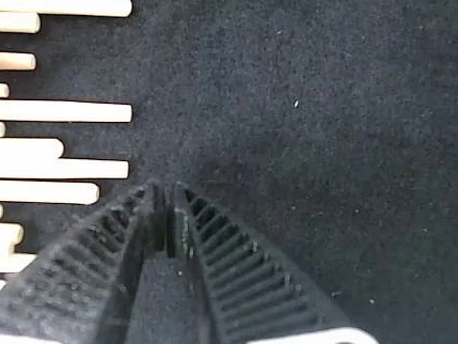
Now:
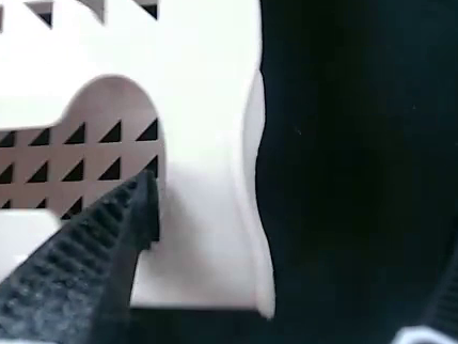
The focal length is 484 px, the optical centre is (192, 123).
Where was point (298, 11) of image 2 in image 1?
out of view
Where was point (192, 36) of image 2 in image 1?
out of view
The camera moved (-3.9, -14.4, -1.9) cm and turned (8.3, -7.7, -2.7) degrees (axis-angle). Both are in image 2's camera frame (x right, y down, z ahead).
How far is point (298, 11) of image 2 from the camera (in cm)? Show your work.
Same point in image 1: out of view, so can't triangulate
Estimated depth: about 20.6 cm
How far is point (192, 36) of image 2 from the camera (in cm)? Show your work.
Same point in image 1: out of view, so can't triangulate
Estimated depth: about 13.6 cm
